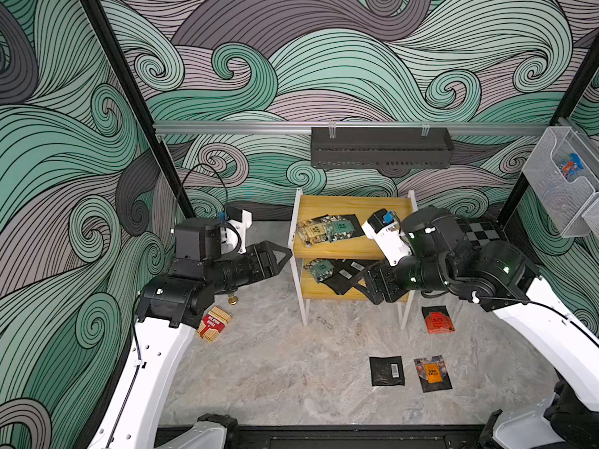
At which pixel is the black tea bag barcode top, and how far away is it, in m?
(386, 371), 0.869 m
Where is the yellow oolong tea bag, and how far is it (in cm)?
(311, 231), 74.3 cm
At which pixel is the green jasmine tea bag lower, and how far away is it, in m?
(320, 269), 0.887 m
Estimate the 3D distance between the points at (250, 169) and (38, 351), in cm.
73.4
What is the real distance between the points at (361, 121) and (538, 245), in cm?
70.8
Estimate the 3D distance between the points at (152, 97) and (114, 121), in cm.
13.9
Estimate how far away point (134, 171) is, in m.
0.924
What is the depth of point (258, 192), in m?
1.209
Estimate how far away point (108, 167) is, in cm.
81.6
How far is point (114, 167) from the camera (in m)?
0.839
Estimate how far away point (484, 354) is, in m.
0.908
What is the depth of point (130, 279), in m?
0.899
